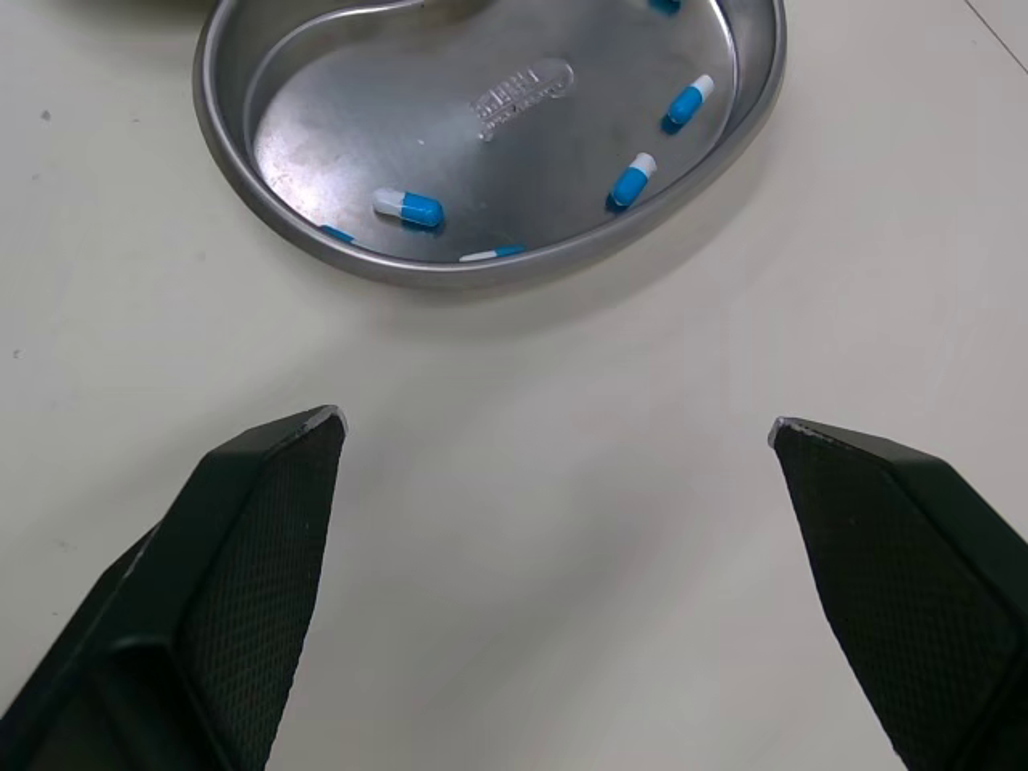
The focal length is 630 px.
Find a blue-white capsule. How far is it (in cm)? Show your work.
Position in the image: (420, 209)
Opposite edges: (373, 196), (443, 217)
Span in pixels = sqrt((443 - 373)^2 + (217 - 196)^2) = 73 px
Physical span: about 2.1 cm
Distance from the camera = focal length * physical span / span in pixels = 630 * 2.1 / 73 = 18.1 cm
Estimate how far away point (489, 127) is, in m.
0.19
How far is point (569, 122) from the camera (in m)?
0.20
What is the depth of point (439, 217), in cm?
18.1
